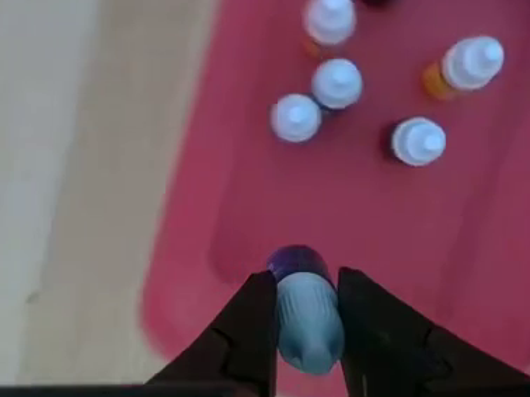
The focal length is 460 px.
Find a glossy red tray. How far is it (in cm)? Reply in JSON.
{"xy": [477, 232], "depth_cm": 20.6}
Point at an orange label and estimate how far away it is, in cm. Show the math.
Position in the image: (438, 87)
Endpoints: (428, 68), (446, 98)
Span in the image = sqrt((446 - 428)^2 + (98 - 68)^2) = 35 px
True span: about 1.5 cm
Depth = focal length * true span / span in the image = 460 * 1.5 / 35 = 19.7 cm
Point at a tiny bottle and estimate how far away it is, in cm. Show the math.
Position in the image: (328, 16)
Endpoints: (305, 24), (355, 19)
Span in the image = sqrt((355 - 305)^2 + (24 - 19)^2) = 50 px
True span: about 1.8 cm
Depth = focal length * true span / span in the image = 460 * 1.8 / 50 = 16.6 cm
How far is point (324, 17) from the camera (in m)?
0.160
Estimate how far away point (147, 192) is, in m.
0.214
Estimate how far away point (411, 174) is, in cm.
20.6
